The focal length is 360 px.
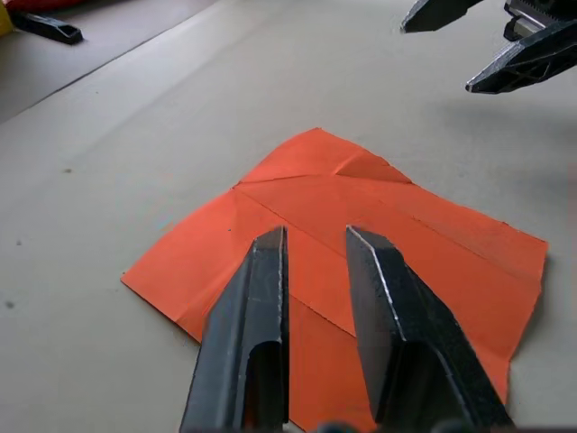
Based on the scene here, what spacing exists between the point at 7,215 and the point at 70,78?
14.6cm

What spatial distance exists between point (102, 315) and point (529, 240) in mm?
214

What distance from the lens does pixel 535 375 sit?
14.5cm

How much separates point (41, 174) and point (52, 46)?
0.575ft

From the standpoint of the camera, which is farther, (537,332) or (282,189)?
(282,189)

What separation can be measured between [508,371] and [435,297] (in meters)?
0.108

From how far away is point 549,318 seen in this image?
0.532 ft

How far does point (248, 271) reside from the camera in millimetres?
75

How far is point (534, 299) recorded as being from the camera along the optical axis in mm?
167

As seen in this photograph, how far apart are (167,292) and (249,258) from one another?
3.62 inches

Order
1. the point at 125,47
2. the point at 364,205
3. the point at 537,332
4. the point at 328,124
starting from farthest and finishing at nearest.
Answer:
the point at 125,47 > the point at 328,124 > the point at 364,205 > the point at 537,332

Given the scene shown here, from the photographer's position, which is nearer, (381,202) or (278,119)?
(381,202)

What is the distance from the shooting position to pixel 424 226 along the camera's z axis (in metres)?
0.191

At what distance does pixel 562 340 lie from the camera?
0.156 m

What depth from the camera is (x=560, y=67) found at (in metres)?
0.197

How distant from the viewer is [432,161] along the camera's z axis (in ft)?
0.751

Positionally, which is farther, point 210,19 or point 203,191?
point 210,19

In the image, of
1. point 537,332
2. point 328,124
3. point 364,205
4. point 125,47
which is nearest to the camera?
point 537,332

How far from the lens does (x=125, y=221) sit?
0.182 meters

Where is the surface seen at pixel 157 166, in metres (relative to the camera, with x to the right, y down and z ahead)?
(-0.079, -0.030, 0.212)

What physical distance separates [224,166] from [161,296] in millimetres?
90

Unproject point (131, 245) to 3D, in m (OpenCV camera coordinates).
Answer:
(-0.077, 0.015, 0.172)

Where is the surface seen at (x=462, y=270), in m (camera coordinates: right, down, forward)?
(0.086, 0.027, 0.175)
